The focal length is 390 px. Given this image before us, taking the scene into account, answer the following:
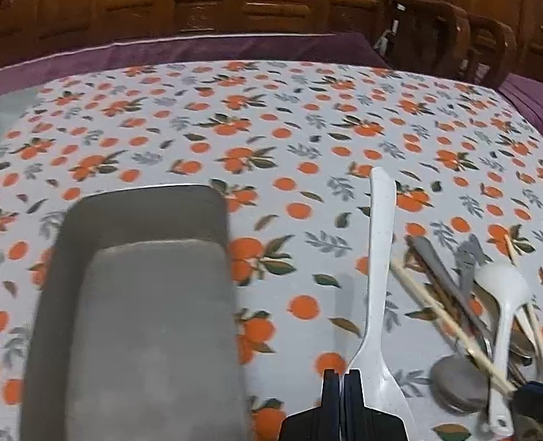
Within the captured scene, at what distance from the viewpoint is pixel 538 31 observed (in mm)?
1149

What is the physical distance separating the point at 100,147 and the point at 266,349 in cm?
31.2

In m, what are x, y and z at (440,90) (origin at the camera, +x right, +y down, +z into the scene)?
(0.284, -0.240, 0.615)

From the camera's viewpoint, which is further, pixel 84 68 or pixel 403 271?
pixel 84 68

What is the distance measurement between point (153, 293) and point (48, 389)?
10.4cm

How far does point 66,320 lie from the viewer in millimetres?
234

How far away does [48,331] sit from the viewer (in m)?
0.203

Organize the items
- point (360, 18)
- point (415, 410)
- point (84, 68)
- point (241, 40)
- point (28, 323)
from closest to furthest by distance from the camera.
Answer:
point (415, 410), point (28, 323), point (84, 68), point (241, 40), point (360, 18)

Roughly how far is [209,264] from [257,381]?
9.9cm

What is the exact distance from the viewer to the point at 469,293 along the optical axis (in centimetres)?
28.1

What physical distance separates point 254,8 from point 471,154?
94.5 cm

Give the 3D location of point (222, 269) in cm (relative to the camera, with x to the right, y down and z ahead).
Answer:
(-3.7, 3.6, 28.7)

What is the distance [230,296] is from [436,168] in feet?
0.941

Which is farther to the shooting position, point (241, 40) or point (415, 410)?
point (241, 40)

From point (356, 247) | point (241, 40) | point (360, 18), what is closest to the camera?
point (356, 247)

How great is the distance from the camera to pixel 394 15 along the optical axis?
101.2 cm

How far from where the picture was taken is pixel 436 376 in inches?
8.79

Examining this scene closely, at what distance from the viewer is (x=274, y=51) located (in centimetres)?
100.2

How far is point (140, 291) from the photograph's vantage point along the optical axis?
0.881 ft

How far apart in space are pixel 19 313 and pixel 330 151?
34.3 centimetres

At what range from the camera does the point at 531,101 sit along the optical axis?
3.074 feet

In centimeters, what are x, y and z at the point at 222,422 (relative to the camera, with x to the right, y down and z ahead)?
(-3.2, 11.4, 20.3)
